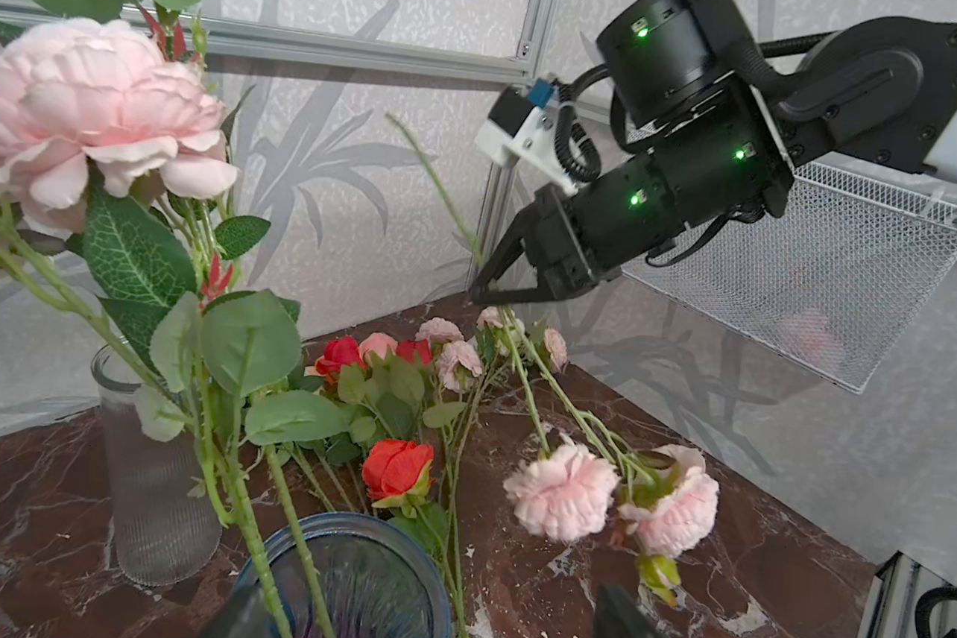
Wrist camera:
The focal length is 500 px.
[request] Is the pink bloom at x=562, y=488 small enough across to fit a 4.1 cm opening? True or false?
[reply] False
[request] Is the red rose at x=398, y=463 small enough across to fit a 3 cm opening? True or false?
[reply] False
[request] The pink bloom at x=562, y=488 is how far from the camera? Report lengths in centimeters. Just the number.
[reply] 37.1
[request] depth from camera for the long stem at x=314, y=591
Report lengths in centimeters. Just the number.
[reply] 25.6
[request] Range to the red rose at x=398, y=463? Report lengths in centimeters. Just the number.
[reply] 51.8
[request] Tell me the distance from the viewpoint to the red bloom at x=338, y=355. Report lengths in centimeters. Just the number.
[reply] 62.0
